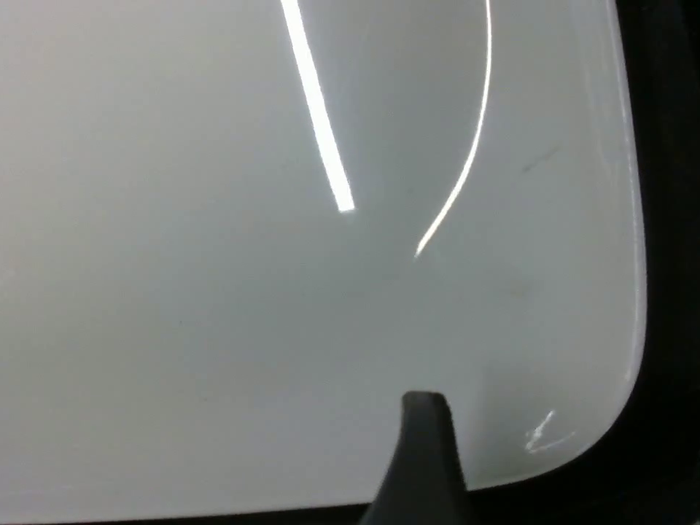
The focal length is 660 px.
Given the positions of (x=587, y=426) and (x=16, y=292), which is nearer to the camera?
(x=587, y=426)

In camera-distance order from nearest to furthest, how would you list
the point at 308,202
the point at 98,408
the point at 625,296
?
the point at 625,296
the point at 308,202
the point at 98,408

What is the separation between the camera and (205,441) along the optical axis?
0.613ft

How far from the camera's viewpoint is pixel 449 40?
0.518 feet

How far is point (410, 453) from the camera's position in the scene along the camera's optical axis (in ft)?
0.314

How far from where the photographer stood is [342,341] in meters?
0.172

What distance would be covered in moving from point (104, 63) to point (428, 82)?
9.3 centimetres

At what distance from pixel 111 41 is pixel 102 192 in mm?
42

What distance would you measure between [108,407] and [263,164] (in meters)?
0.088

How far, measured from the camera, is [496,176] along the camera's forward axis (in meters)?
0.157

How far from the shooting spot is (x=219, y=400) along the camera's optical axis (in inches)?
7.26

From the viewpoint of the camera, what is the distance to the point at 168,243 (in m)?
0.185

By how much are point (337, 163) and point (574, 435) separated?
0.087 meters

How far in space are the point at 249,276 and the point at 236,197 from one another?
22 mm

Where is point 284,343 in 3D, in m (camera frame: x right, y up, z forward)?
(-0.018, -0.022, 0.177)

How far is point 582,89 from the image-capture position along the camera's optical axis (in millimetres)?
150

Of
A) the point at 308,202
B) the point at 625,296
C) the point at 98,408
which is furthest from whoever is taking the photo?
the point at 98,408

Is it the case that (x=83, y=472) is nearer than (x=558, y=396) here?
No

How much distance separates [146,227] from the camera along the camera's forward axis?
18.7 cm

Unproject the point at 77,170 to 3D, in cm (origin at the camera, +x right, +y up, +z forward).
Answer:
(-8.0, 2.7, 19.2)

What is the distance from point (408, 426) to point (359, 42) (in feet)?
0.333

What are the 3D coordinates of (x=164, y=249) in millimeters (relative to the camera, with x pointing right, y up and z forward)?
(-53, 4, 186)
